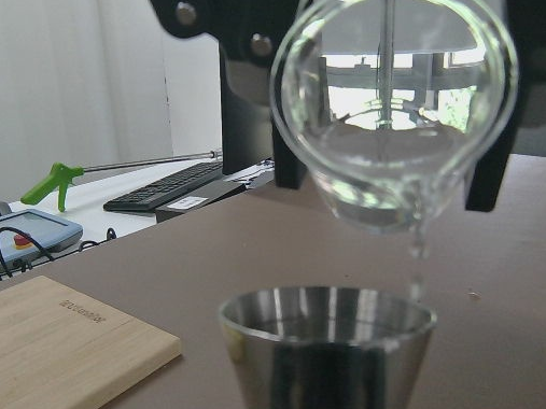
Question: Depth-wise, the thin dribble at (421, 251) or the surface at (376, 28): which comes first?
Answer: The surface at (376, 28), I think.

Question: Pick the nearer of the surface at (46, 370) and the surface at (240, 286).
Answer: Closer: the surface at (46, 370)

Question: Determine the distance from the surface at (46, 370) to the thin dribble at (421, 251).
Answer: Roughly 460 mm.

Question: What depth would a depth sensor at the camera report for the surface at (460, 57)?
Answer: Roughly 107 mm from the viewpoint.

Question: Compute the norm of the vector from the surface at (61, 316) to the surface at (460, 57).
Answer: Approximately 486 mm.

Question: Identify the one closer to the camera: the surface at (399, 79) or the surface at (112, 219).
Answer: Pretty sure it's the surface at (399, 79).

